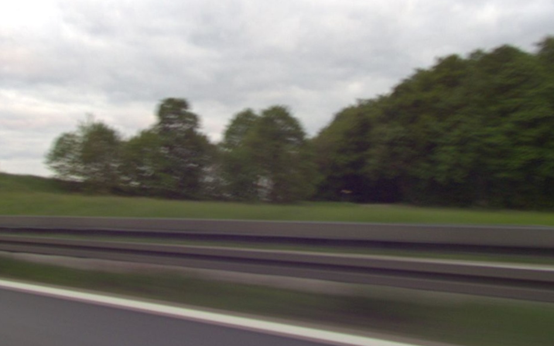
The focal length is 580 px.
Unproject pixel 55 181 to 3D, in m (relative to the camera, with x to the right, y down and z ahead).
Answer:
(-25.25, 0.84, 64.26)

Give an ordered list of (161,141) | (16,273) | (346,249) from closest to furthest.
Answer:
1. (346,249)
2. (16,273)
3. (161,141)

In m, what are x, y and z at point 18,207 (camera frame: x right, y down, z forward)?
(-20.40, 2.63, 44.17)

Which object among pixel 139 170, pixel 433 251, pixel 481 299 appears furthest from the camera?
pixel 139 170

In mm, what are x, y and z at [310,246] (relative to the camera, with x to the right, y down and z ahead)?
(535, 1194, 9870)

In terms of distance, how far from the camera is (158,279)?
32.6ft

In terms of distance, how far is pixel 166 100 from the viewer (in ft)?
248

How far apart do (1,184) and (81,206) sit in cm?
2259

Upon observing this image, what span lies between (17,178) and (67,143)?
22.3 feet

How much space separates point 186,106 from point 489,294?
70900 millimetres

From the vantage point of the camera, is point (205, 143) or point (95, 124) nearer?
point (95, 124)

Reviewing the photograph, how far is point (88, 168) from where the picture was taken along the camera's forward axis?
63066mm

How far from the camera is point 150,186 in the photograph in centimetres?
6823

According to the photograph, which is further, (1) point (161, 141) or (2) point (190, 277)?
(1) point (161, 141)

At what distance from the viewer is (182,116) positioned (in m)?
74.7

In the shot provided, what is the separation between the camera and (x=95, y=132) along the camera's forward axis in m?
64.9

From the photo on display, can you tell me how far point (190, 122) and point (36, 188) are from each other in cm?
2226

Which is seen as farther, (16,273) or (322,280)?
(16,273)

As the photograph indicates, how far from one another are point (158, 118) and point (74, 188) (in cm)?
1603

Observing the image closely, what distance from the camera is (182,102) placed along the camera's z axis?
74.5m

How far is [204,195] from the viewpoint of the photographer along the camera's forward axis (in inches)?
2954

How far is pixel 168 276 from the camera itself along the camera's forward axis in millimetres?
10410

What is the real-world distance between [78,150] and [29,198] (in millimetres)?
14893
